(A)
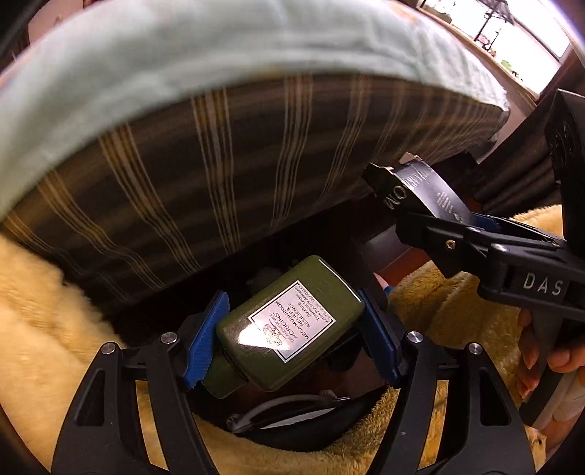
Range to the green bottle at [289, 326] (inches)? approx. 3.4 in
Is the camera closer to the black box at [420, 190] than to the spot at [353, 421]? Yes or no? yes
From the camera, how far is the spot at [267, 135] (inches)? approx. 3.6 in
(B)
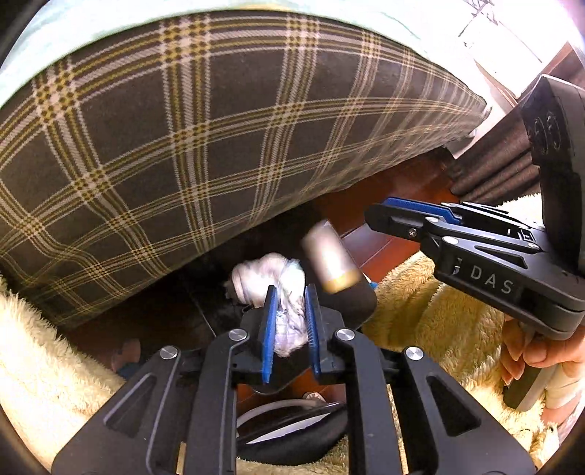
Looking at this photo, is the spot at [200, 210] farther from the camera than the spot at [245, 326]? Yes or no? yes
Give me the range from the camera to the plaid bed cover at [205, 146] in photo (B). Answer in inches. approx. 2.8 in
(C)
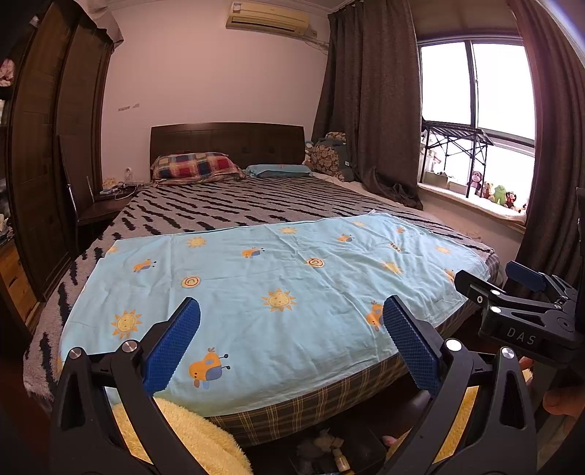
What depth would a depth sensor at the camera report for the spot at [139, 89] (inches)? approx. 52.3 in
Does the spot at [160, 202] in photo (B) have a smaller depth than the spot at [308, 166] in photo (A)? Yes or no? yes
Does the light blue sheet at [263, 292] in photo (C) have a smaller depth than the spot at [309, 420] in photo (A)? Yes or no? no
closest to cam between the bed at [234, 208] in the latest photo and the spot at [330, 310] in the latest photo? the spot at [330, 310] in the latest photo
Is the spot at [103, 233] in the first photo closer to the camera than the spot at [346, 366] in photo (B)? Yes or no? no
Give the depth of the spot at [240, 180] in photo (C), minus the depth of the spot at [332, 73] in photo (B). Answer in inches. 60.2 in
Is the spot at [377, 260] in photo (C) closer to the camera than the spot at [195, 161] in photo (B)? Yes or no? no
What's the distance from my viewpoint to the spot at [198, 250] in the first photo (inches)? approx. 5.7 in
